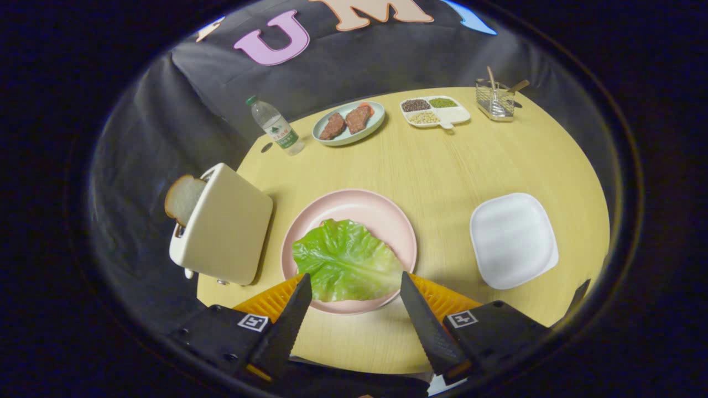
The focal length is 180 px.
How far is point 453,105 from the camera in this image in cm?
35.7

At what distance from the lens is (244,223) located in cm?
28.8

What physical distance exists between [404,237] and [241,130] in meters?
0.937

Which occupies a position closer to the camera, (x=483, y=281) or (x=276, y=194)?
(x=483, y=281)

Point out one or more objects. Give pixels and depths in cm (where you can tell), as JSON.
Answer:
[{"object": "green lettuce leaf", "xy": [346, 261], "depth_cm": 23.6}, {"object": "water bottle", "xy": [275, 127]}, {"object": "round wooden table", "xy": [442, 166], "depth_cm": 29.9}, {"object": "pink plate", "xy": [387, 213], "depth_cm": 26.7}, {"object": "cream toaster", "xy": [224, 227], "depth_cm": 24.3}, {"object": "white square tray", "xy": [513, 239], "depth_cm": 18.2}]

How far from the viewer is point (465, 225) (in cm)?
23.2

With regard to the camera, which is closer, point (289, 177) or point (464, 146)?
point (464, 146)

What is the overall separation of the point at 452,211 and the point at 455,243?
57mm

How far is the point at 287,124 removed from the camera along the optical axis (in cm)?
41.0

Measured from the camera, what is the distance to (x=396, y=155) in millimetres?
349

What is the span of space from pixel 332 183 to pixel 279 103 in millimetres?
591

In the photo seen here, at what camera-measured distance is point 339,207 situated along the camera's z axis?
0.305 meters

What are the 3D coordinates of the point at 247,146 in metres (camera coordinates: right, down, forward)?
(-0.601, -0.367, 0.793)

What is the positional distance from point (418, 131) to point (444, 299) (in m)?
0.388

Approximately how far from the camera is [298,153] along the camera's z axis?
479mm

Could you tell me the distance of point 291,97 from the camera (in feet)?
1.912

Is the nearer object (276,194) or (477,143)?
(477,143)

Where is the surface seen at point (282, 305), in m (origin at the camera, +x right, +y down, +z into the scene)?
(-0.047, 0.070, 0.088)
